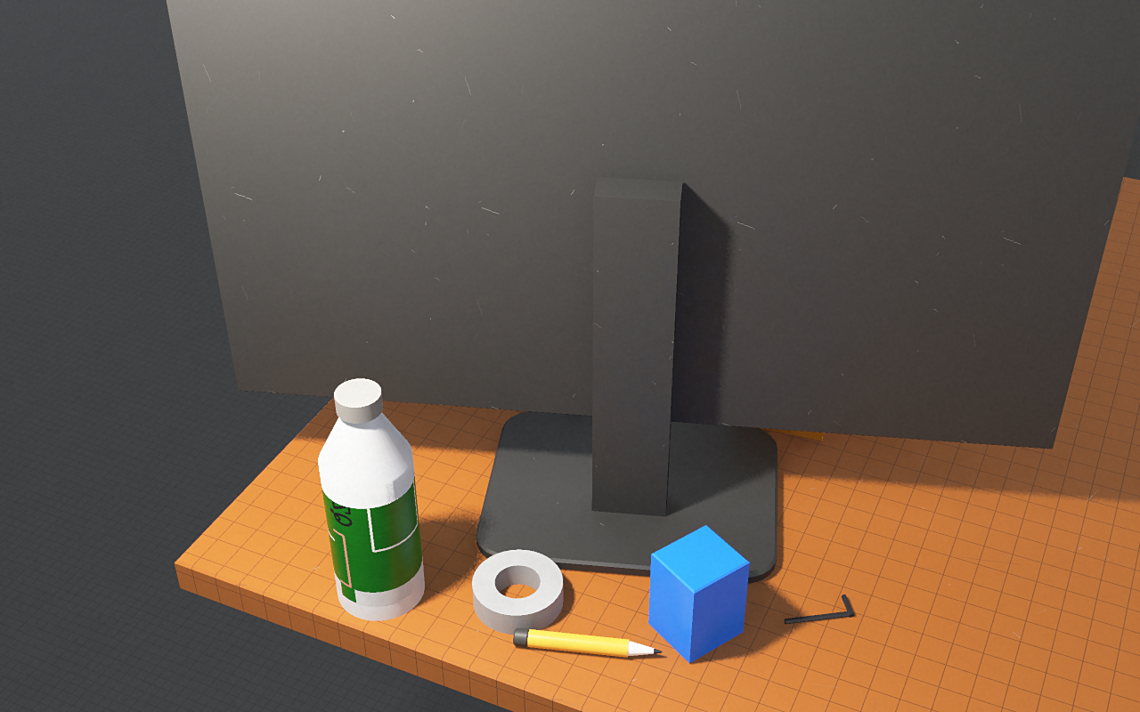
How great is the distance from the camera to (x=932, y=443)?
1130mm

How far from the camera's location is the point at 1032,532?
3.438 ft

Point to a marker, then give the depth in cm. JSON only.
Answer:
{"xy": [580, 643], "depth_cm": 95.0}

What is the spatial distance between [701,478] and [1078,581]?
0.920ft

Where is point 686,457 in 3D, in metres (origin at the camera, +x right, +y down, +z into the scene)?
(0.091, 0.079, 1.104)

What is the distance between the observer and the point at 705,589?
0.913m

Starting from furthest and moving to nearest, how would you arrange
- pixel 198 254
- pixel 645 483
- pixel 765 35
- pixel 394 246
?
pixel 198 254, pixel 645 483, pixel 394 246, pixel 765 35

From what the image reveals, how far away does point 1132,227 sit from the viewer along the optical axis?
1393mm

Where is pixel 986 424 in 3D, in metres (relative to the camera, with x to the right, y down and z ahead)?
(0.293, 0.048, 0.996)

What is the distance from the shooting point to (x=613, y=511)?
3.453 ft

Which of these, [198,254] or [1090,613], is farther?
[198,254]

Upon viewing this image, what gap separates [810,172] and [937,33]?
117mm

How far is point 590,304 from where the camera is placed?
97.6 centimetres

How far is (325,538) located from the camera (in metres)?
1.047

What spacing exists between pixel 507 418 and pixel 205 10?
1.393 feet

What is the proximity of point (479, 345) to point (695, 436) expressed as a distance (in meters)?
0.213

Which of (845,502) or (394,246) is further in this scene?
(845,502)

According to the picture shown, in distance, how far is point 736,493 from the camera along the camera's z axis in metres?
1.069
